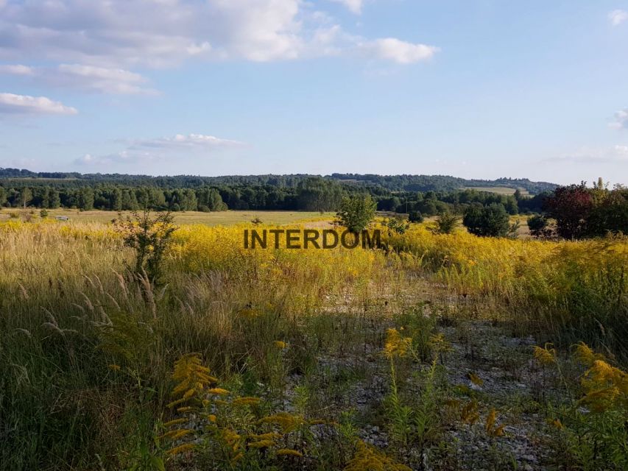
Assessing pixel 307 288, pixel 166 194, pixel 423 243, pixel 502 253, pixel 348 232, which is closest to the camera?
pixel 307 288

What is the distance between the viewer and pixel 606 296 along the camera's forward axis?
495cm

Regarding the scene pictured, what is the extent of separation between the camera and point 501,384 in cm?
355

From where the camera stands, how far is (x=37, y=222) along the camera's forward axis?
41.0 feet

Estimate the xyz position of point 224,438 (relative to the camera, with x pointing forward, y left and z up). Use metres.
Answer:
(1.79, 0.38, -0.87)

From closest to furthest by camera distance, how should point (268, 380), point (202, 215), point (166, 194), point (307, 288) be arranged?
1. point (268, 380)
2. point (307, 288)
3. point (202, 215)
4. point (166, 194)

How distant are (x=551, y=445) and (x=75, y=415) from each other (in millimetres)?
2746

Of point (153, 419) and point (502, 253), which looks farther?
point (502, 253)

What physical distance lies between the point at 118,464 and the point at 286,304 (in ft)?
9.87

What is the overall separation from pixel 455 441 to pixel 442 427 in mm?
181

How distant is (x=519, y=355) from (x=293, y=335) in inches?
90.2

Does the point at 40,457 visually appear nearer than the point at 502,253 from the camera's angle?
Yes

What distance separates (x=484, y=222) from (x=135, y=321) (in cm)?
2431

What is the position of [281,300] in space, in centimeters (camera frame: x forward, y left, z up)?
(512, 40, -80)

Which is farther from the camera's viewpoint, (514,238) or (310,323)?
(514,238)

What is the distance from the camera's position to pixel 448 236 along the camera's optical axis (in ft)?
44.7

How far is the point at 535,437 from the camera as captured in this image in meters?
2.58

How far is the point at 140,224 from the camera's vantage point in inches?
229

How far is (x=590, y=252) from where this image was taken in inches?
209

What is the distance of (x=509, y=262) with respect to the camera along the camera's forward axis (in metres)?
8.13

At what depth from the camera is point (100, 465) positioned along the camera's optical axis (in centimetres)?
202

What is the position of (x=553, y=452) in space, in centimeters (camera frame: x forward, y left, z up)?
(245, -140, -127)

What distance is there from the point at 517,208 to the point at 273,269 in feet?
207
